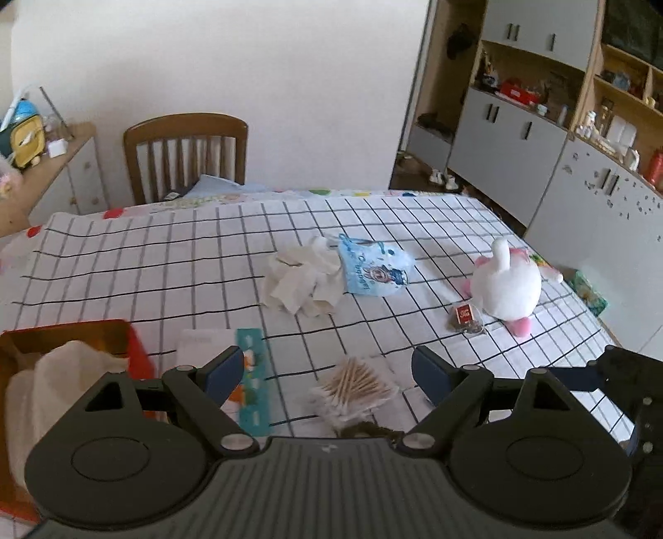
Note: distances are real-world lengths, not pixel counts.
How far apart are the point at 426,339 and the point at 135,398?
31.7 centimetres

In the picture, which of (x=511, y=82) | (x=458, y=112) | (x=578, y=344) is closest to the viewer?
(x=578, y=344)

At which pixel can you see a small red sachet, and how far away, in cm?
(464, 317), 34.0 cm

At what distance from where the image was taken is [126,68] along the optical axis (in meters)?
0.684

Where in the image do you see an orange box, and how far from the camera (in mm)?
(71, 332), 211 mm

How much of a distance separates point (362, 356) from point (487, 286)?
0.598ft

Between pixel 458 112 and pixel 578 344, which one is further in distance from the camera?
pixel 458 112

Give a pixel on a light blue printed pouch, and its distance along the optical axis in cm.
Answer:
(373, 270), 40.6 cm

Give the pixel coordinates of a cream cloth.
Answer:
(50, 382)

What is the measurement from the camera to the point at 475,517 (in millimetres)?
33

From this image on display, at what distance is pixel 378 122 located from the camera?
3.959 feet

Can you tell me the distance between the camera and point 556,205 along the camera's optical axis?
1610mm

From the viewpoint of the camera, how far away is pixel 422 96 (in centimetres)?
261.0

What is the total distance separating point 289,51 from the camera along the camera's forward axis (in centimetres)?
88.0

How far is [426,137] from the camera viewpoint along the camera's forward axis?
2.643 metres

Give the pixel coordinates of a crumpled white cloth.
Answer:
(301,280)

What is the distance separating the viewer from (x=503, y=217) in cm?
212.7

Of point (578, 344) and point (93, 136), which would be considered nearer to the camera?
point (578, 344)

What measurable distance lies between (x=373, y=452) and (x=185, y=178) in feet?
3.774

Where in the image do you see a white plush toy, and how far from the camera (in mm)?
(508, 286), 336 mm

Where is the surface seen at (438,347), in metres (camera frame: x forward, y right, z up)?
(0.330, 0.124, -0.081)

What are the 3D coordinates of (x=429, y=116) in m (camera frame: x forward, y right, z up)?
(2.625, 0.979, 1.550)

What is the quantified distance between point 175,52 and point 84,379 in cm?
103.4
